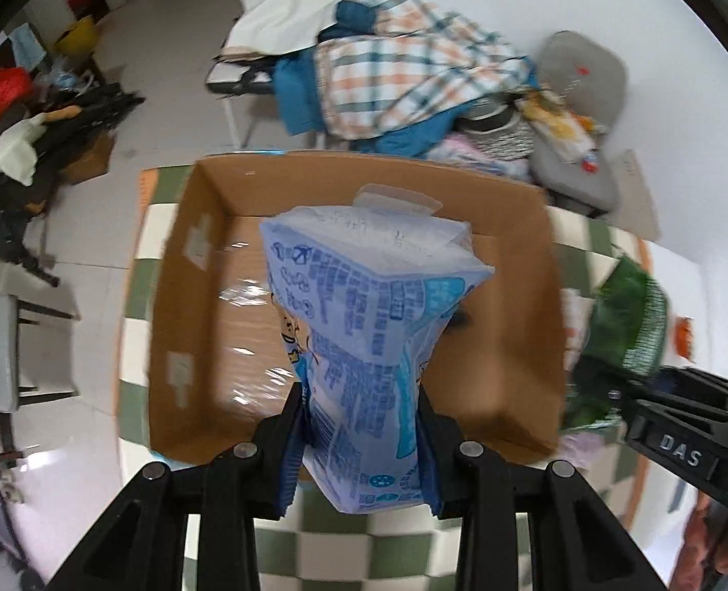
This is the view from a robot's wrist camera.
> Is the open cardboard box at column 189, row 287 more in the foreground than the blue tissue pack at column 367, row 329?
No
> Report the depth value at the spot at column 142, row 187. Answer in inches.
13.8
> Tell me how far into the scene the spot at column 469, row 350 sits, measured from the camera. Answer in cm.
32.7
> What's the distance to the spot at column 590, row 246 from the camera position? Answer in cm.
39.3
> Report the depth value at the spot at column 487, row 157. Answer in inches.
34.0
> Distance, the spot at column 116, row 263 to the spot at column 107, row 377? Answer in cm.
46.8
